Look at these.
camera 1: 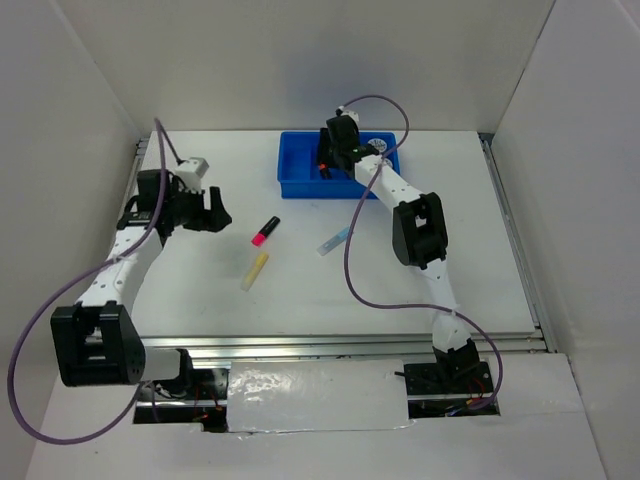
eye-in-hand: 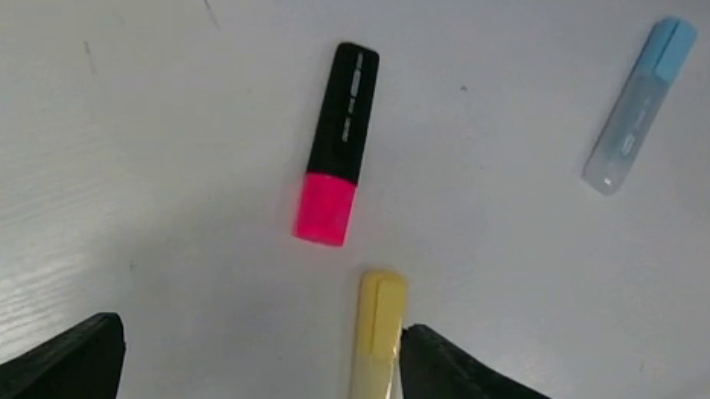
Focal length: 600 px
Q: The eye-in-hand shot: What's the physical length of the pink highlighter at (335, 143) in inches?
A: 4.1
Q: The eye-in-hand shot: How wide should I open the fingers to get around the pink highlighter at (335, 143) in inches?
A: 1.0
